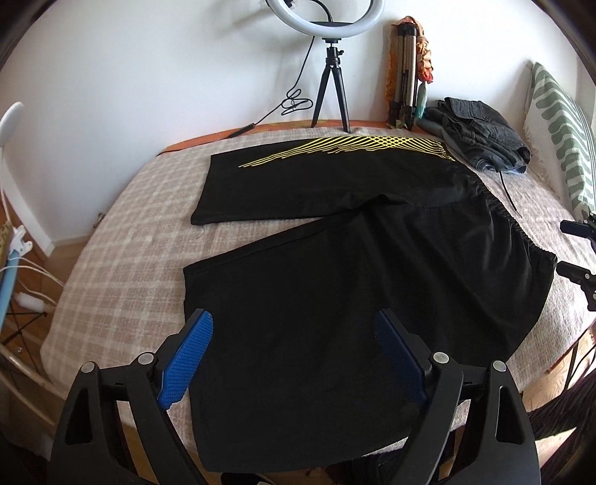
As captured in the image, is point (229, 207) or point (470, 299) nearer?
point (470, 299)

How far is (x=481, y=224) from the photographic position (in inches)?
9.14

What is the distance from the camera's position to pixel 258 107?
0.514 metres

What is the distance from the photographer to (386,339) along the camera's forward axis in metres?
0.093

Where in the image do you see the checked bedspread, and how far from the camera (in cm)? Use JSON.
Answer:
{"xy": [122, 239], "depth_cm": 28.6}

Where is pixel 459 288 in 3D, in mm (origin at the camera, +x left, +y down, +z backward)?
(-161, 39, -179)

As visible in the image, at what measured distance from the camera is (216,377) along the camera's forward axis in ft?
0.497

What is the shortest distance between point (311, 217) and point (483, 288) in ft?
0.696

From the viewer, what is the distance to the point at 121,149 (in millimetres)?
546

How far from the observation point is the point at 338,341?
0.546ft

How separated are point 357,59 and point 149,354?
0.648 metres

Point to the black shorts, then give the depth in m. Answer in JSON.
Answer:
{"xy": [354, 268], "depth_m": 0.207}

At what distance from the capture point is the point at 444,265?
0.198 metres

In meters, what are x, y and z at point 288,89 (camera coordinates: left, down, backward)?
(0.015, -0.403, -0.481)

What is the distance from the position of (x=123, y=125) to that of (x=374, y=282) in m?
0.788

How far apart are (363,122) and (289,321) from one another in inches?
21.80

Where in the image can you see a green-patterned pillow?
(558, 126)

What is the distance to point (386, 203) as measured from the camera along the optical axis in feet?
0.813

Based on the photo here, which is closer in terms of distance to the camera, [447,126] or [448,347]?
[448,347]

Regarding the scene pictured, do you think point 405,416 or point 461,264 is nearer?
point 405,416
